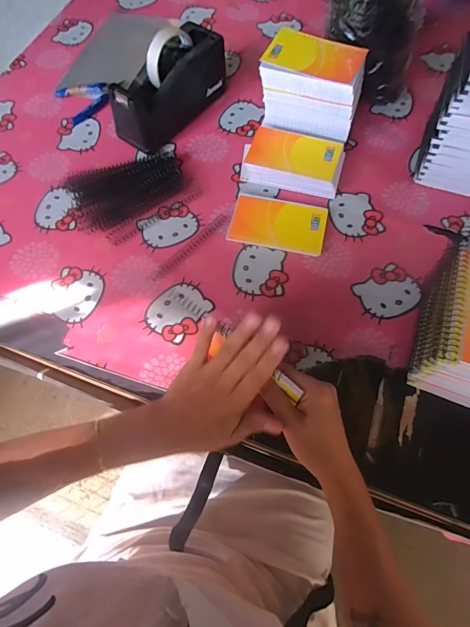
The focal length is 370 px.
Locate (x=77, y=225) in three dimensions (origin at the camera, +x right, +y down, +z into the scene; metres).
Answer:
(-0.232, -0.130, 0.547)

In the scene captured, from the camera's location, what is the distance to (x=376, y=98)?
2.060 feet

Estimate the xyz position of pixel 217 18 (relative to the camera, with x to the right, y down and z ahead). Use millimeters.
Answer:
(-37, -610, 769)

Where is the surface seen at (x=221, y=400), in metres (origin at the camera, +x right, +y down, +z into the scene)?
(-0.013, 0.087, 0.373)

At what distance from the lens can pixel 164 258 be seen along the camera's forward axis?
0.52 meters

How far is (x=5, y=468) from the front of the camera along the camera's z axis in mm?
335

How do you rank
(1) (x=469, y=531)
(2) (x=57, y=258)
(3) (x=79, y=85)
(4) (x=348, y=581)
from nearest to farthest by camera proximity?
(4) (x=348, y=581) < (1) (x=469, y=531) < (2) (x=57, y=258) < (3) (x=79, y=85)

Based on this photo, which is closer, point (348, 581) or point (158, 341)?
point (348, 581)

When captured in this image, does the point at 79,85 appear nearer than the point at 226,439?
No

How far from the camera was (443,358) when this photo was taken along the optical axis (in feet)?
1.14

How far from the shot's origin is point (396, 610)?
0.32m

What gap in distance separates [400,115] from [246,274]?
412mm

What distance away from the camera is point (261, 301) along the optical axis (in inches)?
19.32

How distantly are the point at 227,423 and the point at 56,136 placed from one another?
1.881 ft

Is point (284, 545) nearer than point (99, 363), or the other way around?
point (99, 363)

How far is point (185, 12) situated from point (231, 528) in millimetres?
972

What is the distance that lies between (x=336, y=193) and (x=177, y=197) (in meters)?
0.24

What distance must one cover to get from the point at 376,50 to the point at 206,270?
0.41 m

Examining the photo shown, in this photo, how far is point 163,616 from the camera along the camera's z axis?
0.809ft

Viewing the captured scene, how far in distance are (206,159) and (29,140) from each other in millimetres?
309

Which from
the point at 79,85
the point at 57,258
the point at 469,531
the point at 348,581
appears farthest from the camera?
the point at 79,85

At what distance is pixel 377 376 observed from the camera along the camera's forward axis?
0.45 m

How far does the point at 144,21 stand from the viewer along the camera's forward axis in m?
0.72
